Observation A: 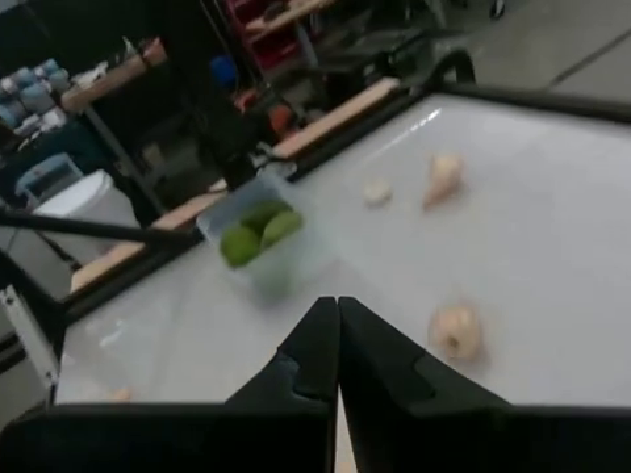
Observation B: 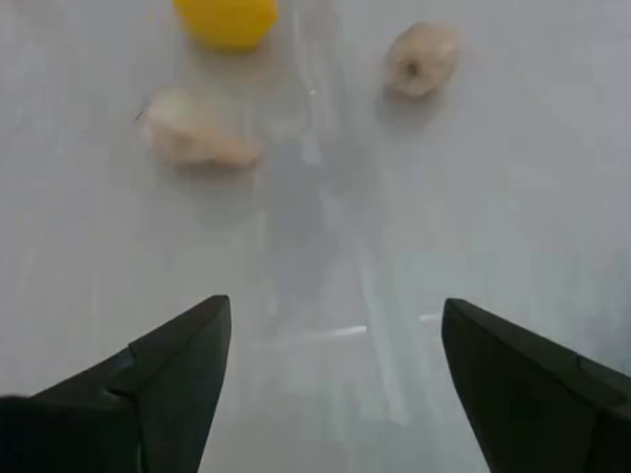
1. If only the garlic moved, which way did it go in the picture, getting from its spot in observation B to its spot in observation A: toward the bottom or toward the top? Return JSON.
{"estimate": "toward the bottom"}
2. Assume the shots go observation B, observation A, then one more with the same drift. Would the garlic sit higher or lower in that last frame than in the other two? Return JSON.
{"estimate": "lower"}
